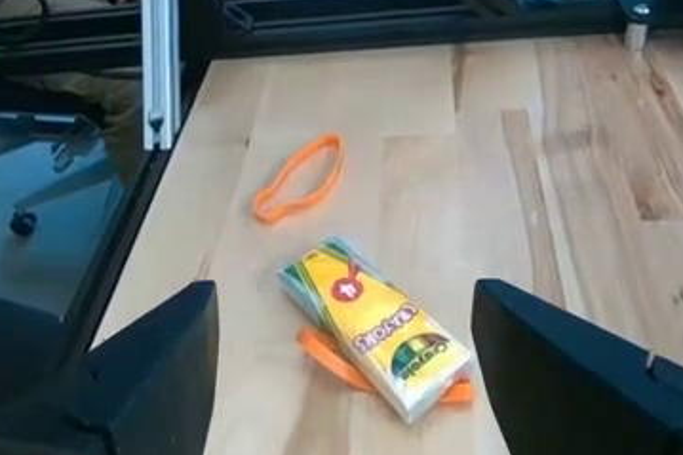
Operator: Would moving the gripper 20 centimetres in its pointing direction leave it still before the yellow packet? Answer yes or no.
Robot: no
Operator: Q: in the gripper frame, how should the end effector translate to align with the yellow packet? Use cm. No need to be exact. Say it as you would aloud.
Robot: right: three centimetres / down: ten centimetres
